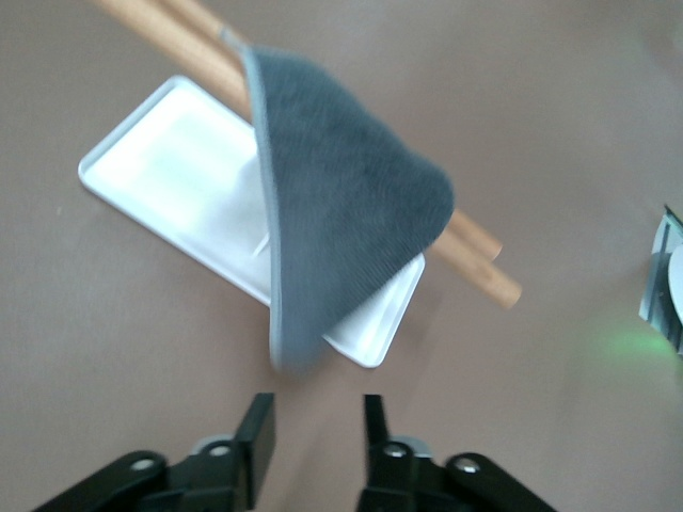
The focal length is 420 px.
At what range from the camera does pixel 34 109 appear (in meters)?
0.252

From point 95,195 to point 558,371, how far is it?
0.399m

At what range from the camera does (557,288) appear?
0.410 meters

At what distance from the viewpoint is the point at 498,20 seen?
500 mm

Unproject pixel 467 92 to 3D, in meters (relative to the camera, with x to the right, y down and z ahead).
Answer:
(0.130, -0.178, 0.435)

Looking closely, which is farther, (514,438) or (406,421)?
(514,438)

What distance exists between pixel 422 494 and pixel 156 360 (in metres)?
0.190

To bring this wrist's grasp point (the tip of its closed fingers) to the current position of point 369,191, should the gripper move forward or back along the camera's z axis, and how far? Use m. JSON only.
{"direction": "forward", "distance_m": 0.024}

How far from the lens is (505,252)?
39.2cm

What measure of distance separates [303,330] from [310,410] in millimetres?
70

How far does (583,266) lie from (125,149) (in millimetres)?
438

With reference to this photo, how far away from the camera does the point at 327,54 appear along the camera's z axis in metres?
0.366

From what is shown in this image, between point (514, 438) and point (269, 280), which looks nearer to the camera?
point (269, 280)

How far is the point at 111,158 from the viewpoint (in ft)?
0.861

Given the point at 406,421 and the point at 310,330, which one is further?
the point at 406,421

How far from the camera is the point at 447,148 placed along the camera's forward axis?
39.8 centimetres

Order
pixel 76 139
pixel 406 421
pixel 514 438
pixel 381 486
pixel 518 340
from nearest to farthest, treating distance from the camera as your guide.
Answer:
pixel 381 486
pixel 76 139
pixel 406 421
pixel 514 438
pixel 518 340

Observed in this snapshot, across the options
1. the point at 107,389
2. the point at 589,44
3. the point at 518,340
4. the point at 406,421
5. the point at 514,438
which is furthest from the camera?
the point at 589,44

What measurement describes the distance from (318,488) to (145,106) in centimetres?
27.8

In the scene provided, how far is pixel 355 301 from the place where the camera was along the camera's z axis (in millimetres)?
224

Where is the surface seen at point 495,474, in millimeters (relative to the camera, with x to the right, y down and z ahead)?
(38, 55, 105)

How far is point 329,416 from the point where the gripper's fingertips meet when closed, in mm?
119

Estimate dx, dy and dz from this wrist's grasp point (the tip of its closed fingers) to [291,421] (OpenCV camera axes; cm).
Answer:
(-2.4, 4.1, 10.1)

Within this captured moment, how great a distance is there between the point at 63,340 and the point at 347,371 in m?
0.173

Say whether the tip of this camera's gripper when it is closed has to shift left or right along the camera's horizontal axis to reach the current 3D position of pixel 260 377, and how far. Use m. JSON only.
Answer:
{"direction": "left", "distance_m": 0.043}

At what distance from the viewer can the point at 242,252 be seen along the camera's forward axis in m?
0.282

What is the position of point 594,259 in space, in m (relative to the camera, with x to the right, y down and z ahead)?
(0.274, -0.001, 0.449)
